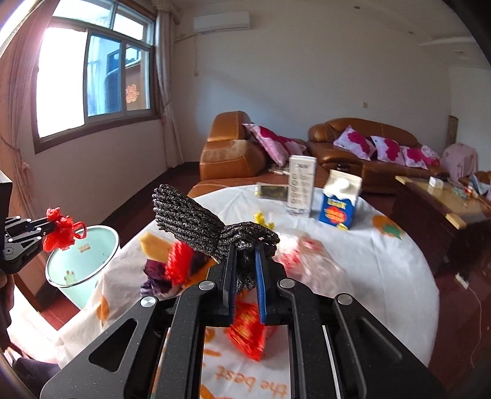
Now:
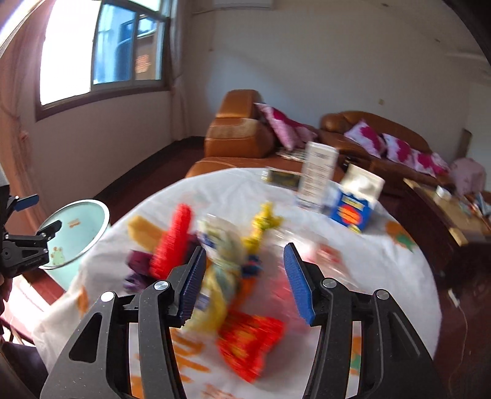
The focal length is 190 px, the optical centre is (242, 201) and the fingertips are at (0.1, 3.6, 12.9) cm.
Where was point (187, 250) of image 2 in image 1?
[193, 255]
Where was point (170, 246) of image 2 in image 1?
[178, 254]
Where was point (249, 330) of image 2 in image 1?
[252, 315]
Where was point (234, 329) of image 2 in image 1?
[240, 316]
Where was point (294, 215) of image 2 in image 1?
[285, 222]
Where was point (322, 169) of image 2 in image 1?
[305, 178]
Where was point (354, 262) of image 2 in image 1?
[343, 255]
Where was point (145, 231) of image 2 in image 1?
[156, 245]
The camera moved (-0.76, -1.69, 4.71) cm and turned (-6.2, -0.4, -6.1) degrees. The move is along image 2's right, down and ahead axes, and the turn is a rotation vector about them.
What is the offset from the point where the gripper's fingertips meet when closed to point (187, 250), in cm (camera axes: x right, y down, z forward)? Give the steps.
Same point in image 1: (193, 255)
Lens distortion: small
Without the rotation = (193, 255) rotated by (6.2, 0.4, 6.1) degrees = (191, 228)
Parallax in y = 228 - 250 = -22 px
Pixels from centre = 228 - 201 = 27 px
Depth = (focal length × move down - pixels from centre × move ahead) / parallax = (190 × (-1.69) - 27 × 4.71) / (-22) = (-321.1 - 127.17) / (-22) = -448.27 / (-22) = 20.4 cm
Right of the camera ≈ -6.2 cm
Down from the camera ≈ 5.5 cm
Offset = (right, down, depth) - fingertips = (-6.2, 5.5, 20.4) - (0.1, 3.6, 12.9) = (-6.3, 1.9, 7.5) cm
Between the fingers? no
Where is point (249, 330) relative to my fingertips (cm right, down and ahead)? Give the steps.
Same point in image 1: (252, 315)
Lens distortion: too large to triangulate
Depth ≈ 14.7 cm
Right of the camera ≈ 0.6 cm
Down from the camera ≈ 11.9 cm
Offset = (right, down, depth) - fingertips = (0.6, 11.9, 14.7) - (0.1, 3.6, 12.9) = (0.5, 8.3, 1.8) cm
Between the fingers? no
